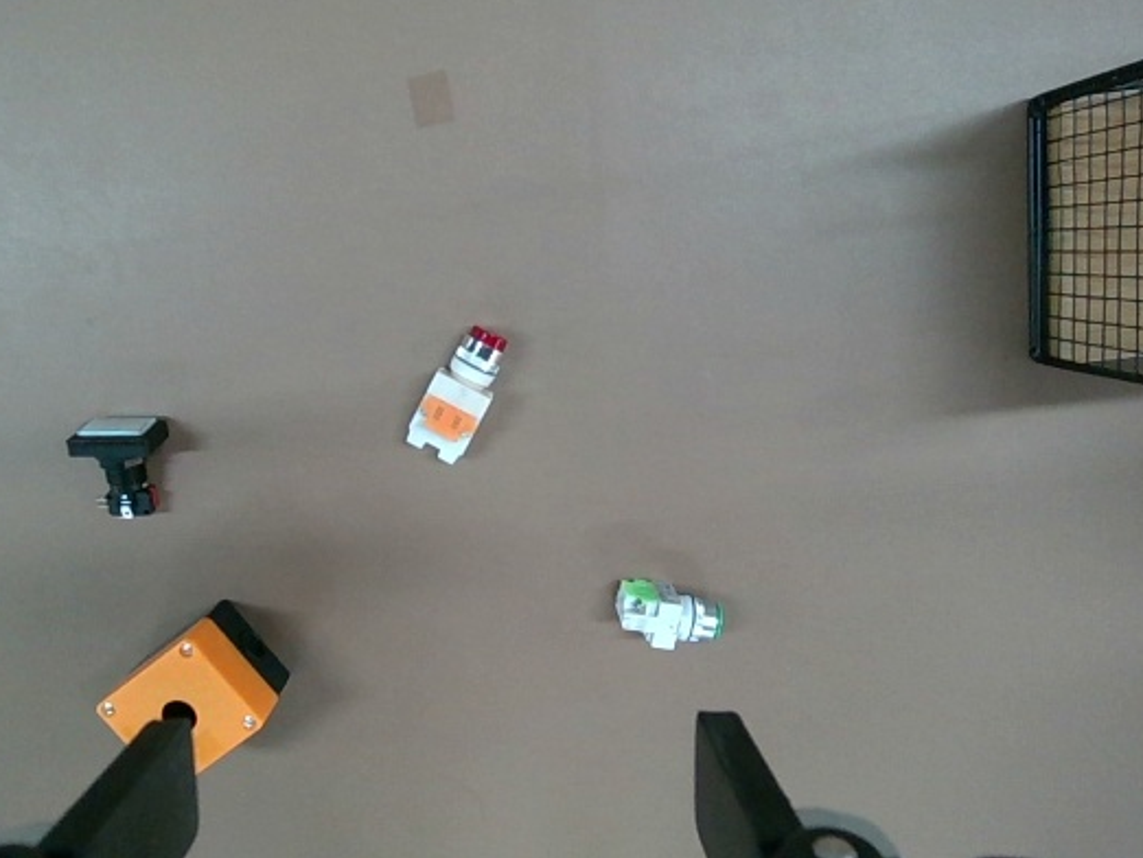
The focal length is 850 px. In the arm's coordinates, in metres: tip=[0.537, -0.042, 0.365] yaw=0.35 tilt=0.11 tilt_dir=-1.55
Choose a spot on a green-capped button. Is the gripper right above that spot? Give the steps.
Green-capped button: pixel (668, 616)
Spot straight below the gripper: (509, 399)
Offset right in the picture ≈ 0.097 m
Offset up in the picture ≈ -0.130 m
Picture right, in the arm's axes = (cos(yaw), sin(yaw)) = (cos(0.35), sin(0.35)) = (0.939, 0.343)
Picture up, in the arm's axes = (-sin(yaw), cos(yaw)) = (-0.343, 0.939)
Move = offset right × picture right + offset up × picture up = 0.097 × (0.939, 0.343) + (-0.130) × (-0.343, 0.939) = (0.136, -0.089) m
Goal = tip + move = (0.537, -0.042) + (0.136, -0.089) = (0.673, -0.131) m
Distance to move = √(0.136² + (-0.089)²) = 0.163 m
Lined up (within 0.02 m)? 0.163 ≥ 0.02, so no
